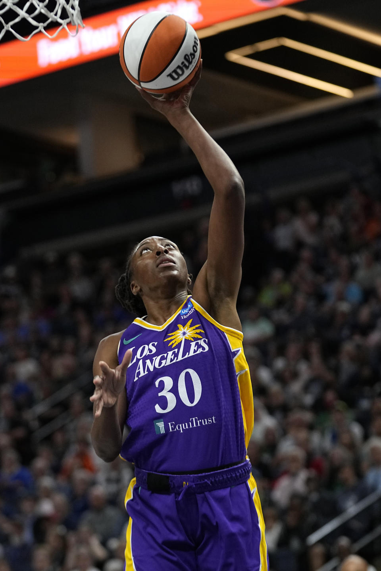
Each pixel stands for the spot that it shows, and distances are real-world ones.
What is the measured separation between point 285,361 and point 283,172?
9614mm

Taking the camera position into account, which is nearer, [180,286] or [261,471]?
[180,286]

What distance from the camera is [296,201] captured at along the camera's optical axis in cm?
3091

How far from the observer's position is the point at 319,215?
1153 inches

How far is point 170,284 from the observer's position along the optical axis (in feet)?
21.7

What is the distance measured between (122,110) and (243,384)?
1123 inches

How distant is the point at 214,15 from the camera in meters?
18.2

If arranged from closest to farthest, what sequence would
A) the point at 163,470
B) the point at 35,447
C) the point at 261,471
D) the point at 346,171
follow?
the point at 163,470 < the point at 261,471 < the point at 35,447 < the point at 346,171

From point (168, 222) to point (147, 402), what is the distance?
26.9m

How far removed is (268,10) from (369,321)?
4322 mm

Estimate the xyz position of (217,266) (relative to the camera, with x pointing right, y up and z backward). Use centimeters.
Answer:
(11, 8, -636)

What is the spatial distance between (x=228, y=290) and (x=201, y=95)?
25.1m

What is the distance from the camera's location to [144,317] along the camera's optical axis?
686 centimetres

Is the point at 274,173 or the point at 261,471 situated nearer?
the point at 261,471

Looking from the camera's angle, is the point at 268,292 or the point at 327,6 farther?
the point at 268,292

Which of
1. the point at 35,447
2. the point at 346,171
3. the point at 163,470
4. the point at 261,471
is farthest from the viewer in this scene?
the point at 346,171

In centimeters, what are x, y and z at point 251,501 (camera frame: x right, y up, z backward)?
(24, -85, -614)

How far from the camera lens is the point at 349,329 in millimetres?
20281

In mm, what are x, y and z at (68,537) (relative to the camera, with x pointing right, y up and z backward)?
(-1345, -2794, -17234)

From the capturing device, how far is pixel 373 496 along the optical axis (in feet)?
47.7

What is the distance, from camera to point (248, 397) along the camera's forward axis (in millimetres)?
6434

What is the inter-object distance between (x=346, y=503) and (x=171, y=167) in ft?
55.3

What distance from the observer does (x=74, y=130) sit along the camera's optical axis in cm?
3725
